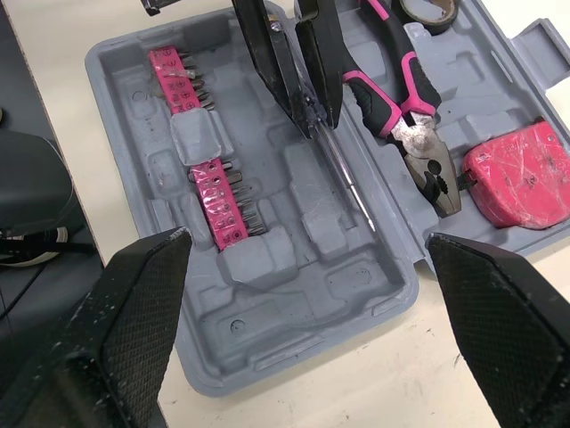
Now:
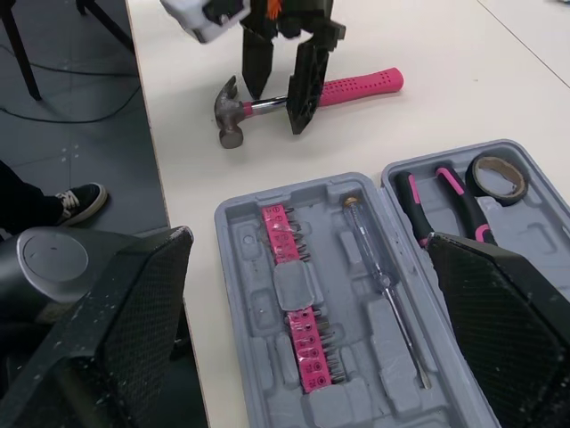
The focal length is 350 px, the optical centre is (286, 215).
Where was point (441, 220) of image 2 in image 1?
[365, 57]
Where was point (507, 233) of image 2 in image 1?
[435, 62]
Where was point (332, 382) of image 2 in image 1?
[249, 234]
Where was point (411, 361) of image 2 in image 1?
[334, 202]
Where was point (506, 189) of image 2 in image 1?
[435, 15]
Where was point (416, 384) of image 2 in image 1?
[341, 225]
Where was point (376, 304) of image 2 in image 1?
[294, 148]
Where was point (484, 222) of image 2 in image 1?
[411, 50]
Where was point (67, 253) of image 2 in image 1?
out of view
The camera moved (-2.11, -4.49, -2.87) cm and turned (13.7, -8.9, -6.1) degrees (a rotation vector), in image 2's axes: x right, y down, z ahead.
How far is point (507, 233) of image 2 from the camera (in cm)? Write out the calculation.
Match in image 1: (435, 62)
Lens distortion: small
Corrected for the turn = (435, 62) rotated by (-13.7, 8.9, 6.1) degrees = (503, 165)
Parallax in y = 165 - 233 = -68 px
Pixels from centre = 165 - 215 = -50 px
Depth = (focal length * move down - pixels from centre * move ahead) / parallax = (350 * (-4.49) - (-50) * (-2.87)) / (-68) = (-1571.5 - 143.5) / (-68) = -1715 / (-68) = 25.2 cm
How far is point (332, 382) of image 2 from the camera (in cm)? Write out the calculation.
Match in image 1: (249, 234)
Lens distortion: small
Corrected for the turn = (249, 234) rotated by (-13.7, 8.9, 6.1) degrees = (297, 319)
Parallax in y = 319 - 382 = -63 px
Pixels from centre = 319 - 215 = 104 px
Depth = (focal length * move down - pixels from centre * move ahead) / parallax = (350 * (-4.49) - 104 * (-2.87)) / (-63) = (-1571.5 - (-298.48)) / (-63) = -1273.02 / (-63) = 20.2 cm
